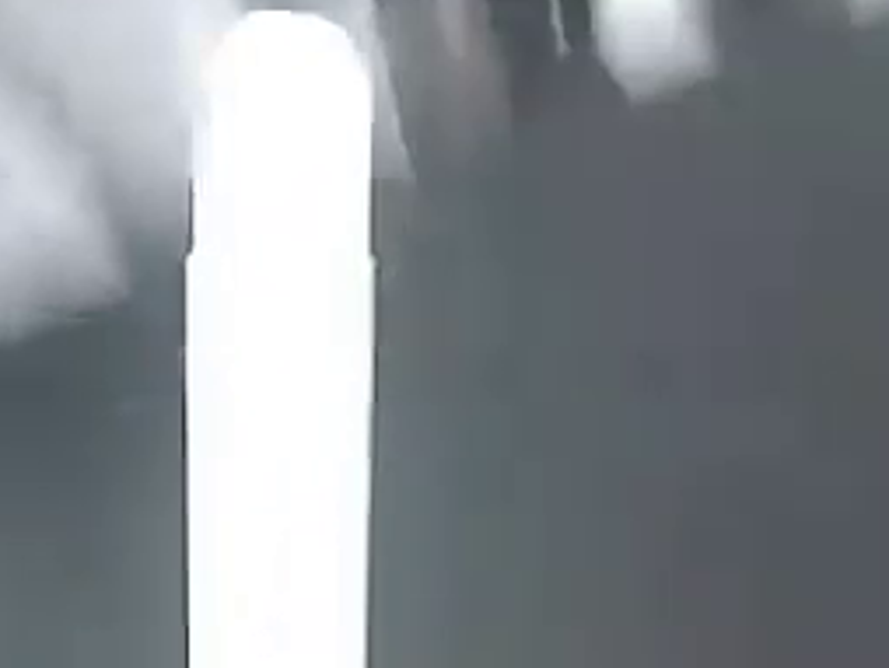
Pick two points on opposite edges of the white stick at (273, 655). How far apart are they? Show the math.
Actual size: about 1.4 cm
Edge pixels: (190, 655), (362, 655)
Apparent size = 362 - 190 = 172 px
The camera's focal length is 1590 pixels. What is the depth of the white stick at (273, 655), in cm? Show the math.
Depth = focal length * actual size / apparent size = 1590 * 1.4 / 172 = 12.9 cm
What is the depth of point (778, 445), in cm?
39.5
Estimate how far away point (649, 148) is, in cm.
47.0
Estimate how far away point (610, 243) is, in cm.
44.6
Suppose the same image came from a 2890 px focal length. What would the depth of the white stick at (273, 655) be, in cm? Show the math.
Depth = focal length * actual size / apparent size = 2890 * 1.4 / 172 = 23.5 cm
